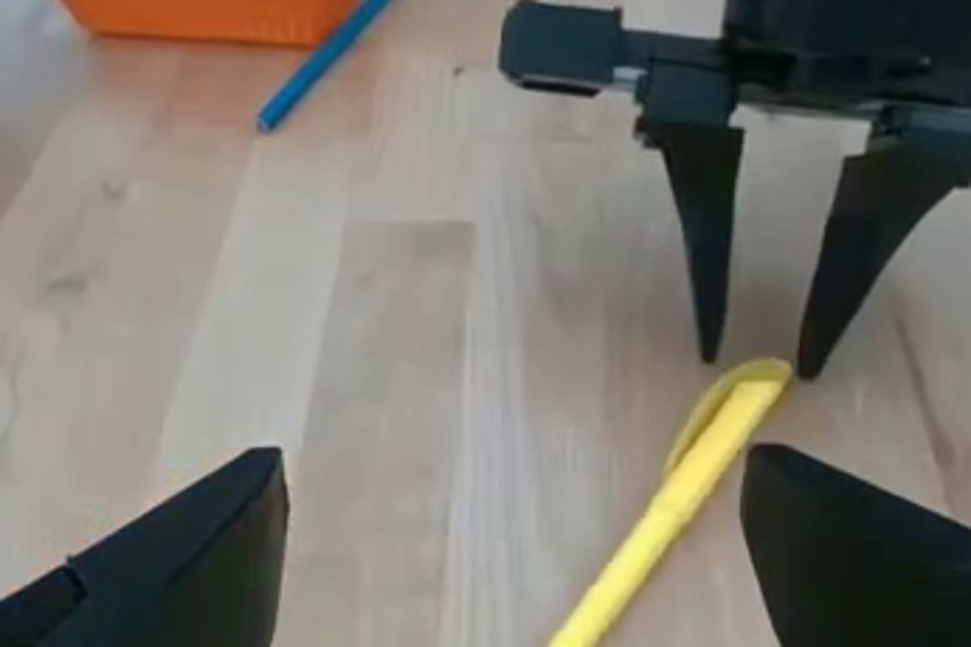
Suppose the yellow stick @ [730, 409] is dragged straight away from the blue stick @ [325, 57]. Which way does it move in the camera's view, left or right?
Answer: Right.
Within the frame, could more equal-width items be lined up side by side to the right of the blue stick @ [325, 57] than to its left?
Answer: Yes.
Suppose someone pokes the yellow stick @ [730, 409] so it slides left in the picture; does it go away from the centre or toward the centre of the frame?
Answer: Toward the centre.
